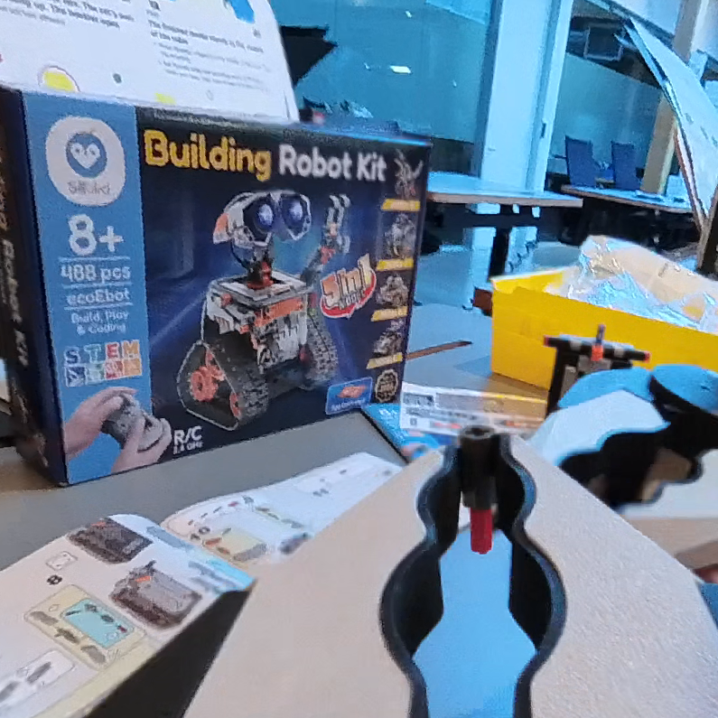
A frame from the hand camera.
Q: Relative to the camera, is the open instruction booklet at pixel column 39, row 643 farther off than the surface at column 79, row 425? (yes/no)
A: No
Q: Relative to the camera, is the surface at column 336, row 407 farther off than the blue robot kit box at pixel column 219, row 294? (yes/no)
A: Yes
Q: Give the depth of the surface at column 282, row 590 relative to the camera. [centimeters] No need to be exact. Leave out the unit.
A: 9
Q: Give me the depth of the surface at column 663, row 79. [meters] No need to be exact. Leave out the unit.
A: 1.49
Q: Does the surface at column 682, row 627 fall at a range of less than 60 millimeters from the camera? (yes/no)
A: No
